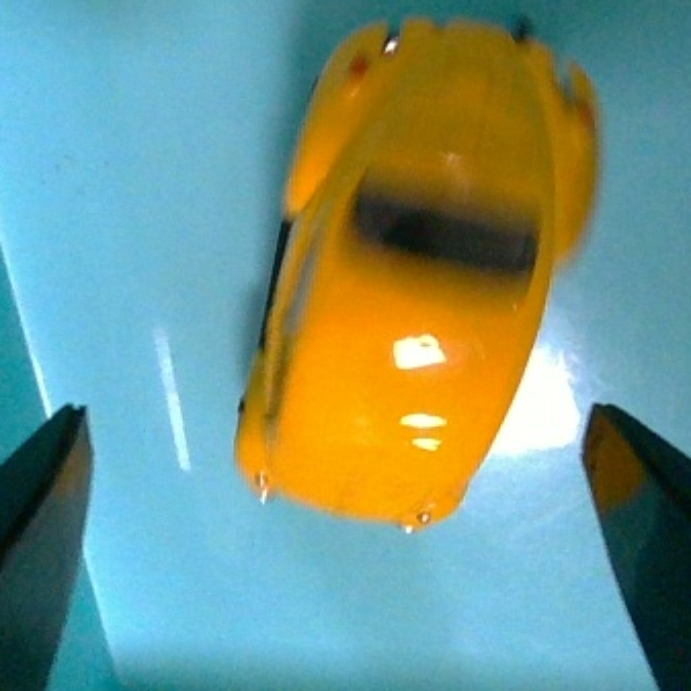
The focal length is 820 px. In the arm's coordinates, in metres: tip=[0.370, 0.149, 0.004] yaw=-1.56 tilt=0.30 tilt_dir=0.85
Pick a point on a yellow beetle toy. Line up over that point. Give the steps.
Yellow beetle toy: at (419, 273)
Spot straight below the gripper: (335, 358)
Gap right in the image ≈ 0.010 m
Gap up in the image ≈ 0.013 m
Image right, in the arm's axes = (cos(yaw), sin(yaw)) = (cos(-1.56), sin(-1.56)) = (0.011, -1.000)
Image up, in the arm's axes = (-sin(yaw), cos(yaw)) = (1.000, 0.011)
Move = gap right * image right + gap up * image up = 0.010 * (0.011, -1.000) + 0.013 * (1.000, 0.011) = (0.013, -0.010) m
New position = tip + move = (0.370, 0.149) + (0.013, -0.010) = (0.383, 0.139) m
Distance to move = sqrt(0.013^2 + (-0.010)^2) = 0.016 m
Already lined up (within 0.02 m)? 0.016 < 0.02, so yes
